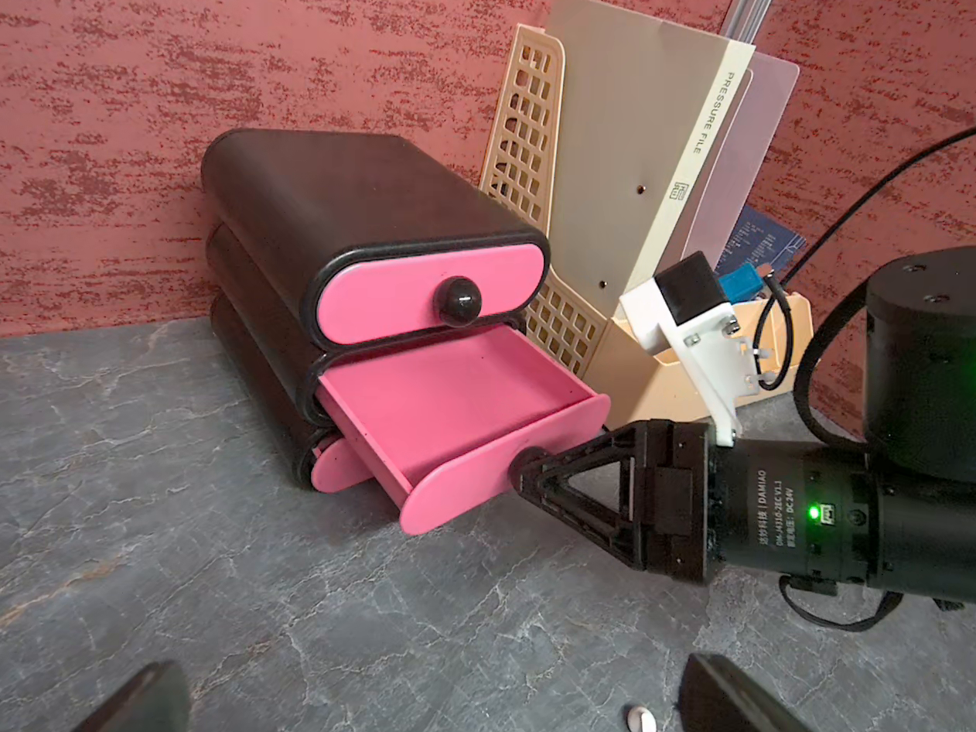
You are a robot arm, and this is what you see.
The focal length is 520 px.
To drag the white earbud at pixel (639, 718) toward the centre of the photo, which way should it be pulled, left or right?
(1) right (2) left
2
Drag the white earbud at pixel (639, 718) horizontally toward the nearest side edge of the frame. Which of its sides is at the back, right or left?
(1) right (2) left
2
